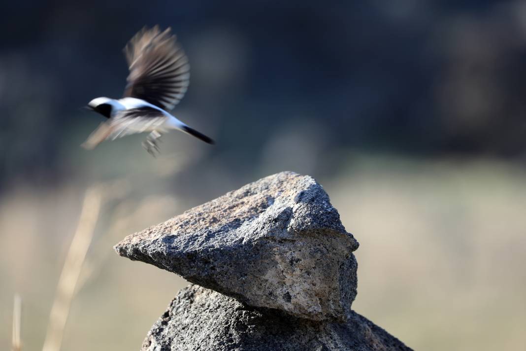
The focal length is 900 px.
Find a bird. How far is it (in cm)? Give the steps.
Pixel: (147, 92)
Opposite edges: (92, 148), (171, 28)
Size in the image = sqrt((171 - 92)^2 + (148 - 28)^2) = 144 px
Physical size: about 16.0 cm
Depth = focal length * physical size / size in the image = 900 * 16.0 / 144 = 100.0 cm
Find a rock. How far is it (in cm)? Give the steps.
Pixel: (260, 250)
Opposite edges: (123, 239), (355, 260)
Size in the image = sqrt((355 - 123)^2 + (260 - 239)^2) = 233 px
Physical size: about 22.4 cm
Depth = focal length * physical size / size in the image = 900 * 22.4 / 233 = 86.5 cm
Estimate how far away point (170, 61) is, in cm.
100.7
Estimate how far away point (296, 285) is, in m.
0.863
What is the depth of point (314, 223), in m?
0.855
